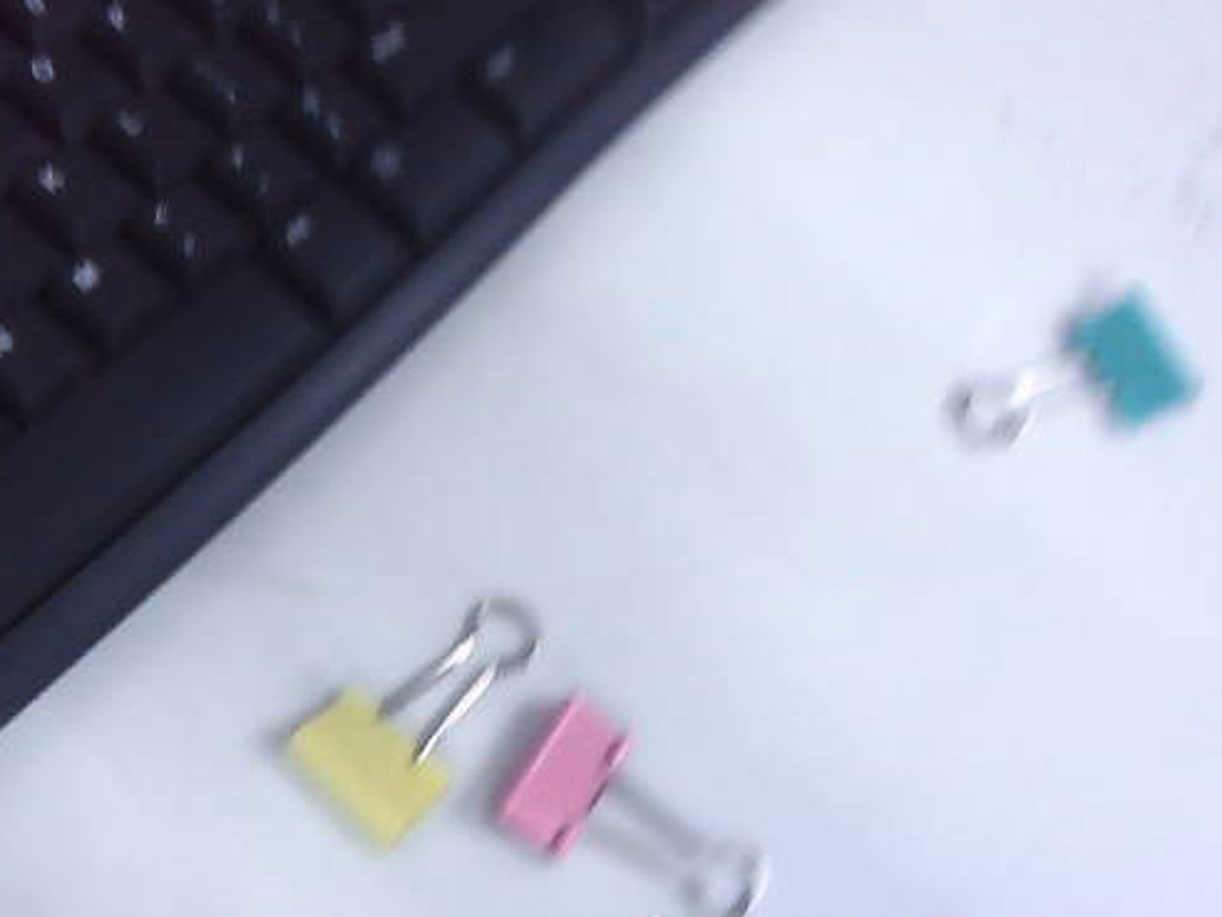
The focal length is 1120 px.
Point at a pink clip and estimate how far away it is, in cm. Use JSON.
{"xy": [562, 779], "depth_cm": 19.6}
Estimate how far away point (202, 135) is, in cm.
21.1
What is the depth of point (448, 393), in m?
0.226
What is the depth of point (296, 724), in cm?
20.0
